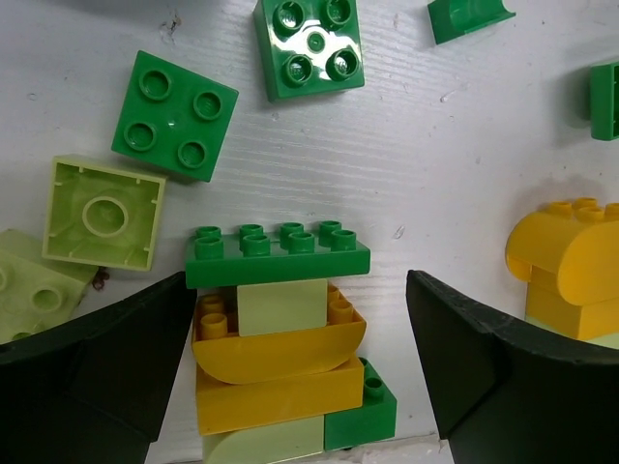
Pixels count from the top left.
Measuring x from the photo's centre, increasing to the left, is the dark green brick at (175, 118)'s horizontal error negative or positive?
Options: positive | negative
positive

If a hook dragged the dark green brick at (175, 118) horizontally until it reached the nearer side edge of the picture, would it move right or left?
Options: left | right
left

